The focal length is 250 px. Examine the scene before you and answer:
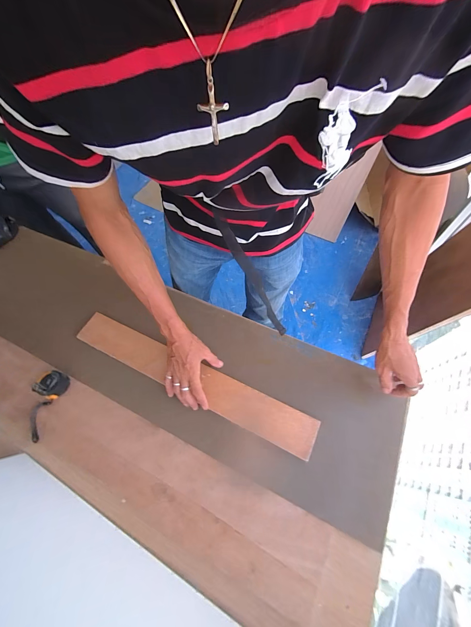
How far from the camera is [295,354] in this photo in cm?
60.9

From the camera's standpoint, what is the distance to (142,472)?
51.3cm

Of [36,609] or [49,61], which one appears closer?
[49,61]

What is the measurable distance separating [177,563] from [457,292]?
103.6cm

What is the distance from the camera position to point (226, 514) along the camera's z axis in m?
0.467

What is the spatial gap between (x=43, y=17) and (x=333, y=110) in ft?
0.661

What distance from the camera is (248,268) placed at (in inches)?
18.72

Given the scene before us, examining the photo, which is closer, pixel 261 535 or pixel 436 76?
pixel 436 76

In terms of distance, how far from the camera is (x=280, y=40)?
153 mm

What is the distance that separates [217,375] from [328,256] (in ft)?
3.986

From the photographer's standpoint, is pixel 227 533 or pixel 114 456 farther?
pixel 114 456

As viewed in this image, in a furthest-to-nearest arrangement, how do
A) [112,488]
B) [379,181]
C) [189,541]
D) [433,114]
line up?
[379,181]
[112,488]
[189,541]
[433,114]

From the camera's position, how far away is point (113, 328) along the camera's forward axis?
25.14 inches

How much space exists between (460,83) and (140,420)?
0.666 m

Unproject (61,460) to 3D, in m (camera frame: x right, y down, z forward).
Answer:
(-0.356, 0.300, 0.517)

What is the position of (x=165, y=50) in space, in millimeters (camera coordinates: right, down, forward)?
(-44, -165, 158)

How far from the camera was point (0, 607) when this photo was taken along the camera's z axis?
43.0 cm

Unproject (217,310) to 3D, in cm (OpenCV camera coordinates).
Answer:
(-4.7, -0.8, 65.5)

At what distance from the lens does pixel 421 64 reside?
173 millimetres

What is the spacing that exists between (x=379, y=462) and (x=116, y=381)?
2.165ft

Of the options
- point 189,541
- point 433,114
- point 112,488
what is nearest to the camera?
point 433,114

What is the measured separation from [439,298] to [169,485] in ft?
3.313

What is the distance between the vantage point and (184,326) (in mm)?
510
